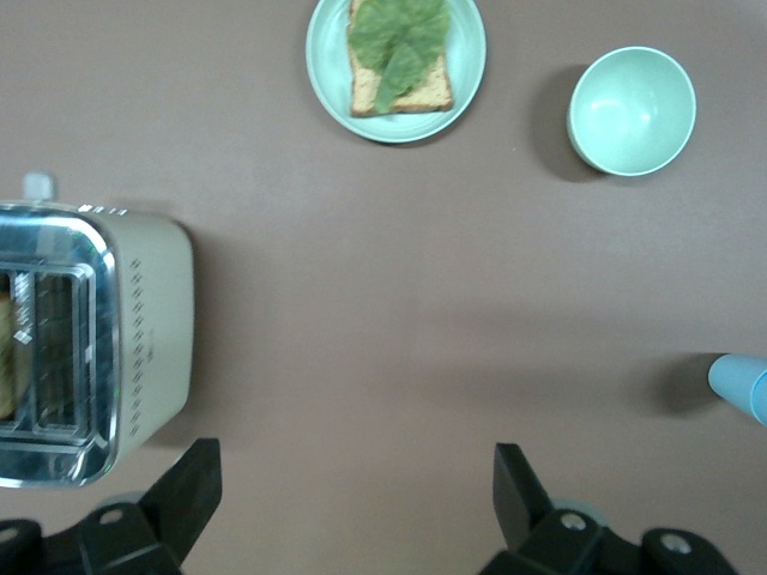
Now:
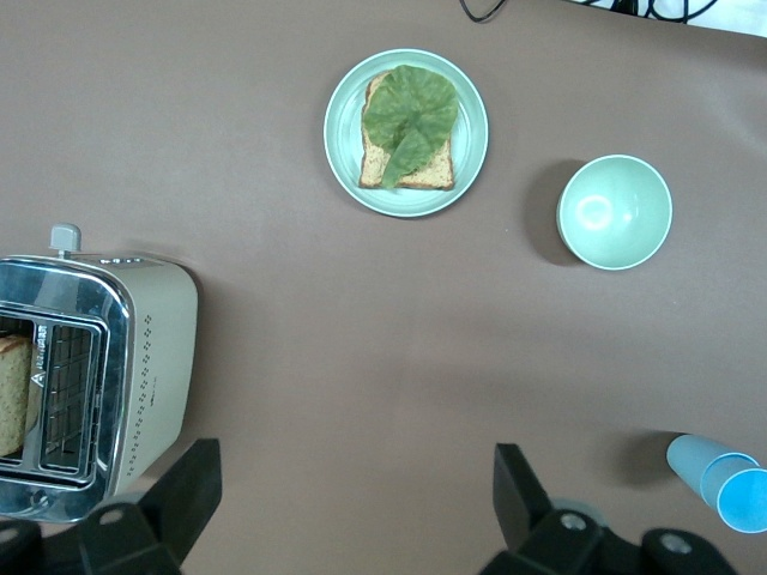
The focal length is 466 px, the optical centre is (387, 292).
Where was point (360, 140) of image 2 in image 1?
[347, 64]
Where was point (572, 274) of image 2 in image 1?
[589, 191]
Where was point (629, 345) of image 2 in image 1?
[658, 262]
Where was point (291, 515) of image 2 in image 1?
[313, 475]
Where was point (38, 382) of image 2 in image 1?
[24, 340]
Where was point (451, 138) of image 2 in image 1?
[445, 52]
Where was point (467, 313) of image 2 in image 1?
[480, 242]
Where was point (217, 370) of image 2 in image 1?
[221, 328]
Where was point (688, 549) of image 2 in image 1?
on the gripper
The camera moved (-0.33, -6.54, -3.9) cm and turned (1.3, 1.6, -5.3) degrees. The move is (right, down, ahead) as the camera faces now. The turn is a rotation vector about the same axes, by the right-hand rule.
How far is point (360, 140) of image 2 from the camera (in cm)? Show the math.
Same point in image 1: (347, 64)
Lens distortion: small
With the camera's turn undone = (347, 64) rotated by (-1.3, -1.6, 5.3) degrees = (355, 73)
Parallax in y = 73 - 140 = -67 px
Pixels from centre = 73 - 292 = -219 px
Depth = (focal length * move down - pixels from centre * move ahead) / parallax = (466 * (-6.54) - (-219) * (-3.9)) / (-67) = (-3047.64 - 854.1) / (-67) = -3901.74 / (-67) = 58.2 cm
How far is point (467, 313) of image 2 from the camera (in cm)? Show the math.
Same point in image 1: (480, 242)
Lens distortion: small
With the camera's turn undone = (480, 242) rotated by (-1.3, -1.6, 5.3) degrees = (470, 261)
Parallax in y = 261 - 313 = -52 px
Pixels from centre = 261 - 292 = -31 px
Depth = (focal length * move down - pixels from centre * move ahead) / parallax = (466 * (-6.54) - (-31) * (-3.9)) / (-52) = (-3047.64 - 120.9) / (-52) = -3168.54 / (-52) = 60.9 cm
